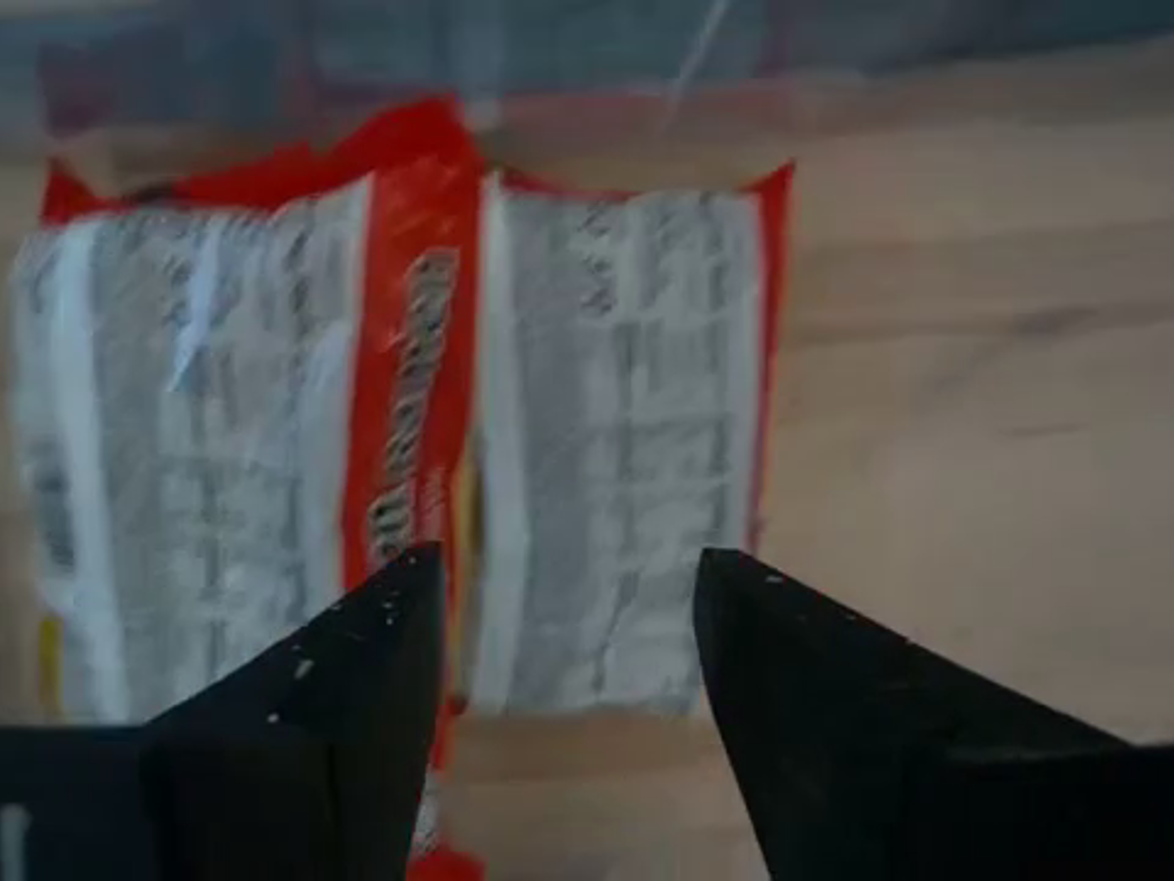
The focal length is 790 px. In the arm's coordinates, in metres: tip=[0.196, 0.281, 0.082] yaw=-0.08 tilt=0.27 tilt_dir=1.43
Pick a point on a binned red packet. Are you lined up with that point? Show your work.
Binned red packet: pixel (407, 429)
Going straight down, the gripper lands at: (555, 521)
Gap right in the picture ≈ -0.029 m
Gap up in the picture ≈ 0.019 m
Picture right, in the arm's axes = (cos(yaw), sin(yaw)) = (cos(-0.08), sin(-0.08)) = (0.997, -0.080)
Picture up, in the arm's axes = (-sin(yaw), cos(yaw)) = (0.080, 0.997)
Move = gap right · picture right + gap up · picture up = -0.029 · (0.997, -0.080) + 0.019 · (0.080, 0.997) = (-0.027, 0.021) m
Goal = tip + move = (0.196, 0.281) + (-0.027, 0.021) = (0.169, 0.302) m
Length of the move = √((-0.027)² + 0.021²) = 0.034 m
Lined up (within 0.02 m)? 0.034 ≥ 0.02, so no
